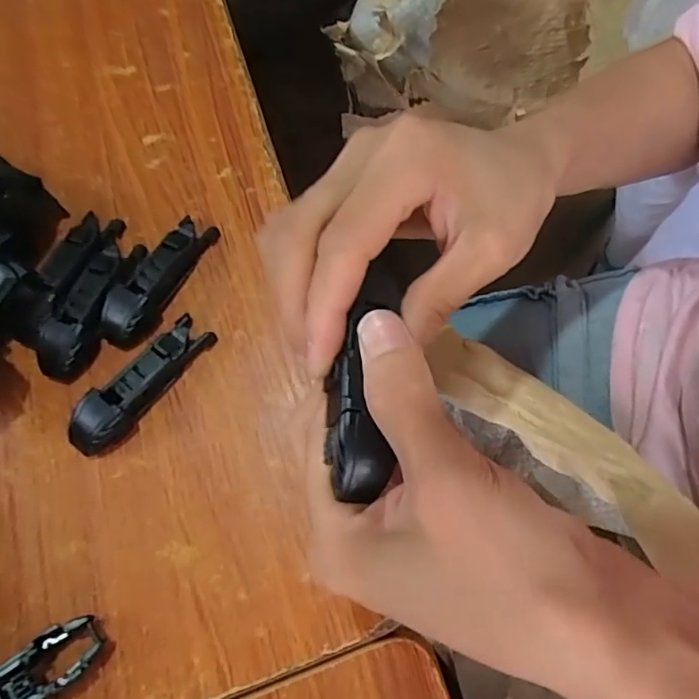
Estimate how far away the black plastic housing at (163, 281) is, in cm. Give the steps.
Edge pixels: (192, 220), (107, 341)
Physical size ≈ 7.2 cm
Size in pixels = √((192 - 107)² + (341 - 220)²) = 148 px
Focal length ≈ 540 px
Distance from the camera = focal length · physical size / size in pixels = 540 · 7.2 / 148 = 26.3 cm
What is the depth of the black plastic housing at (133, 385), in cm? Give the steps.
Edge pixels: (70, 443), (192, 321)
Physical size ≈ 7.8 cm
Size in pixels = √((192 - 70)² + (443 - 321)²) = 173 px
Distance from the camera = focal length · physical size / size in pixels = 540 · 7.8 / 173 = 24.3 cm
